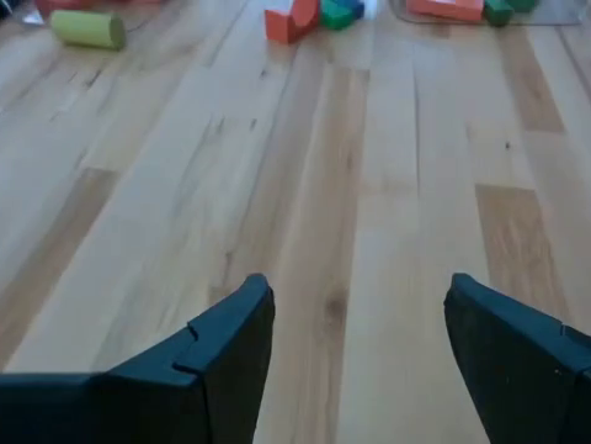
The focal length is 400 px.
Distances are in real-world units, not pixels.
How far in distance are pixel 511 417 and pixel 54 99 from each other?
16.15 inches

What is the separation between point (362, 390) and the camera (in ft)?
0.666

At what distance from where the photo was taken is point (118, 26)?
0.410m

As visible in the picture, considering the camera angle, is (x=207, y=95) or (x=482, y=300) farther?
(x=207, y=95)

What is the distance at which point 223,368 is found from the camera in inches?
2.65

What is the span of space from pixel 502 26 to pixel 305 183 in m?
0.348

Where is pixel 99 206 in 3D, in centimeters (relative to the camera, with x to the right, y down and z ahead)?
(-13.5, -1.1, 28.4)

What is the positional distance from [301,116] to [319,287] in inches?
6.63

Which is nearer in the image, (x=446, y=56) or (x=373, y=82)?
(x=373, y=82)

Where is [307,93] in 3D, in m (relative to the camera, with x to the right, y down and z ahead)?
(0.011, -0.119, 0.369)

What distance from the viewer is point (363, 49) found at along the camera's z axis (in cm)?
41.8

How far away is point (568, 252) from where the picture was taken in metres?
0.255

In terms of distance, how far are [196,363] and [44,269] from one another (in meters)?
0.235

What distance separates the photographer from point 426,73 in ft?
1.284

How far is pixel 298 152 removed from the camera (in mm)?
318

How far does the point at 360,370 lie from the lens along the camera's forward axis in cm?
21.0

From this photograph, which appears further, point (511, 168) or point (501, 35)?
point (501, 35)
